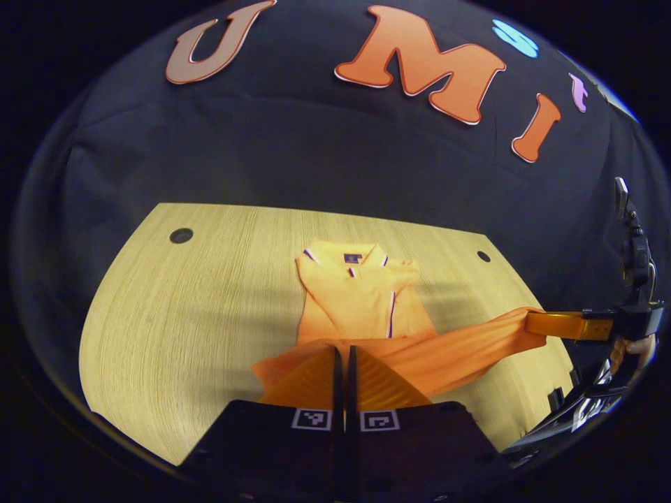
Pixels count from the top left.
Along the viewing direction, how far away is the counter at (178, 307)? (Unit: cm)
30.1 centimeters
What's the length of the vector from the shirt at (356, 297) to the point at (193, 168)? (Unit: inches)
21.8 inches
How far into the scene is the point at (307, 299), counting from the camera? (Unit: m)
0.372 meters
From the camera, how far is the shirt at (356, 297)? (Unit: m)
0.389 meters
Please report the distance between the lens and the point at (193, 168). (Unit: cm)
47.4 centimeters
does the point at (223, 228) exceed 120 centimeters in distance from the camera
no
